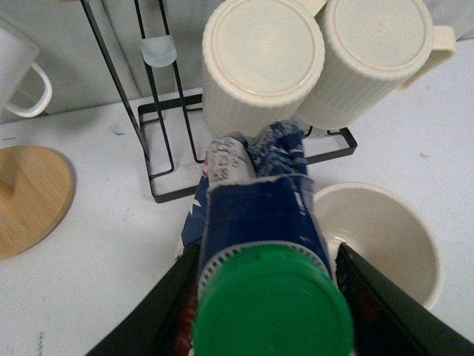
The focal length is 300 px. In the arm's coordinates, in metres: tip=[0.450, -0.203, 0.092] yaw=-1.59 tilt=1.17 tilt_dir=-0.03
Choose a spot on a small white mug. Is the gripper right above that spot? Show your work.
Small white mug: pixel (19, 73)
Where the gripper would land: (262, 244)
Error right in the picture ~ -0.166 m
Error up in the picture ~ 0.145 m
Picture right, in the arm's axes = (cos(yaw), sin(yaw)) = (cos(-1.59), sin(-1.59)) = (-0.019, -1.000)
Picture up, in the arm's axes = (-sin(yaw), cos(yaw)) = (1.000, -0.019)
Move = error right * picture right + error up * picture up = -0.166 * (-0.019, -1.000) + 0.145 * (1.000, -0.019) = (0.148, 0.163) m
Goal = tip + move = (0.450, -0.203) + (0.148, 0.163) = (0.598, -0.040) m
Distance to move = sqrt(0.148**2 + 0.163**2) = 0.220 m
Lined up (within 0.02 m)? 0.220 >= 0.02, so no
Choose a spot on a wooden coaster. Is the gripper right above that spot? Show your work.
Wooden coaster: pixel (30, 197)
Where the gripper would land: (262, 244)
Error right in the picture ~ -0.203 m
Error up in the picture ~ 0.114 m
Picture right, in the arm's axes = (cos(yaw), sin(yaw)) = (cos(-1.59), sin(-1.59)) = (-0.019, -1.000)
Picture up, in the arm's axes = (-sin(yaw), cos(yaw)) = (1.000, -0.019)
Move = error right * picture right + error up * picture up = -0.203 * (-0.019, -1.000) + 0.114 * (1.000, -0.019) = (0.118, 0.201) m
Goal = tip + move = (0.450, -0.203) + (0.118, 0.201) = (0.568, -0.002) m
Distance to move = sqrt(0.118**2 + 0.201**2) = 0.233 m
Lined up (within 0.02 m)? 0.233 >= 0.02, so no
